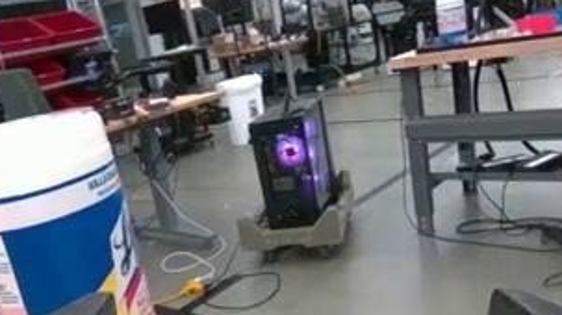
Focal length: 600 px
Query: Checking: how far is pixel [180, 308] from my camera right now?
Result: I'd estimate 232 cm.
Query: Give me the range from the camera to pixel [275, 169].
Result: The camera is 269 cm from pixel [275, 169].
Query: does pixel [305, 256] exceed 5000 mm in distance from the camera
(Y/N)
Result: N
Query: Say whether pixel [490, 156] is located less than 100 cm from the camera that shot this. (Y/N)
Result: N
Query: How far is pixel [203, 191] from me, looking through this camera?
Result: Estimated at 379 cm.
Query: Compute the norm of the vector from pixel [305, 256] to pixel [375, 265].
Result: Estimated: 34 cm.
